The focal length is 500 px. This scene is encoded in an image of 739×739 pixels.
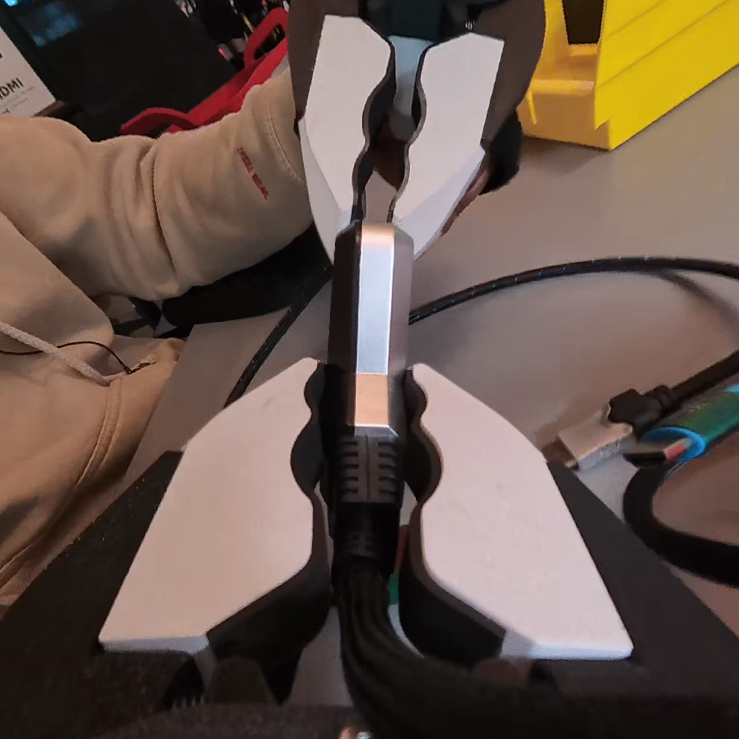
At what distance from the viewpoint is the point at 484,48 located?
0.184 m

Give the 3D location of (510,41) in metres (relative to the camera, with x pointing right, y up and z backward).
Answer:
(0.050, 0.115, -0.185)

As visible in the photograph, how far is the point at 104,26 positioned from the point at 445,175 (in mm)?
1247

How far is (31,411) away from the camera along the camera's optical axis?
0.348 metres

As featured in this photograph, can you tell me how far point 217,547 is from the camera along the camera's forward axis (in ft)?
0.240

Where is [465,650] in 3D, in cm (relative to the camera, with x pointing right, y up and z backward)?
(1.3, -4.0, -6.7)

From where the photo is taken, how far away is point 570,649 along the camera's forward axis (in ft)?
0.199

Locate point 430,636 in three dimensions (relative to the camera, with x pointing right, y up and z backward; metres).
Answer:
(0.009, -0.040, -0.071)

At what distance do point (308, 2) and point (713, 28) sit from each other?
0.317 metres

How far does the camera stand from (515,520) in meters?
0.080

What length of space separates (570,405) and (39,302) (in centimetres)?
38.0

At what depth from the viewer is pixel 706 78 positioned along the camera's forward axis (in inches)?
14.75

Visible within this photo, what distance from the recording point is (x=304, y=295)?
0.398 m

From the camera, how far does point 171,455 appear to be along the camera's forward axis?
93mm

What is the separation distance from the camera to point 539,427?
0.230 meters
